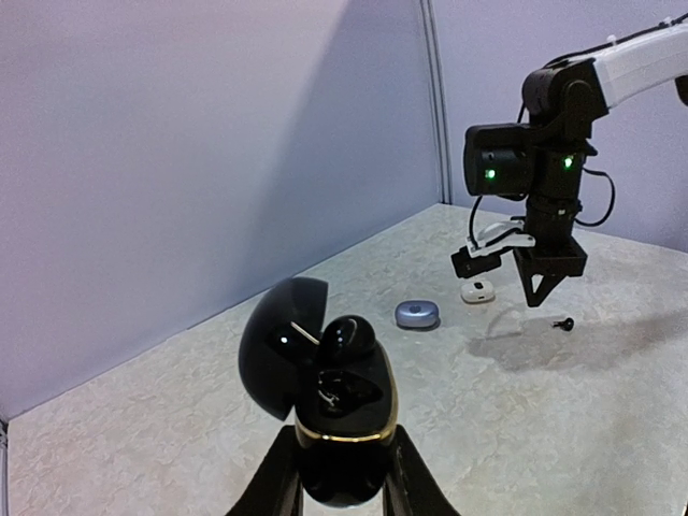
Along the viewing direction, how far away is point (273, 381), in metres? roughly 0.075 m
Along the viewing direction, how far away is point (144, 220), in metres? roughly 0.520 m
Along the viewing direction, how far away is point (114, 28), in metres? roughly 0.411 m
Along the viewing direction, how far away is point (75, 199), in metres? roughly 0.440 m
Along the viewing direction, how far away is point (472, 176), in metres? roughly 0.327 m
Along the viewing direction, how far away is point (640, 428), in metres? roughly 0.263 m
